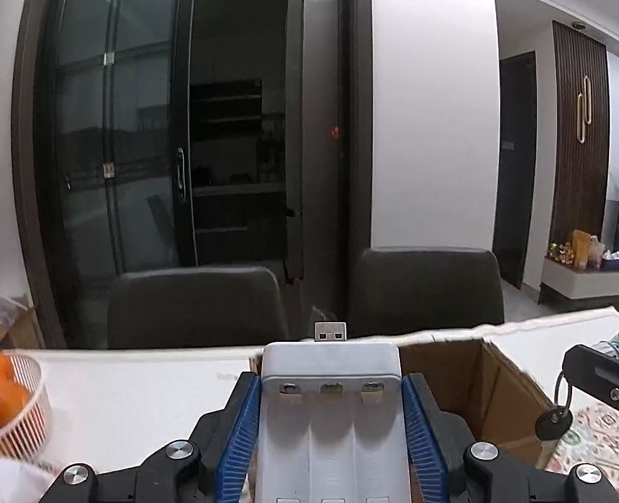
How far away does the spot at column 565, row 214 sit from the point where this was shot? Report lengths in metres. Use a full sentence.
From where the picture was taken, the spot at column 565, row 214 is about 2.36 meters away.

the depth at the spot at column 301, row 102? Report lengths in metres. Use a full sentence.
The range from the camera to the spot at column 301, row 102 is 1.51 meters.

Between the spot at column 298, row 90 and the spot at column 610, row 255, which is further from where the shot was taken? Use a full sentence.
Between the spot at column 610, row 255 and the spot at column 298, row 90, the one lying at greater depth is the spot at column 610, row 255.

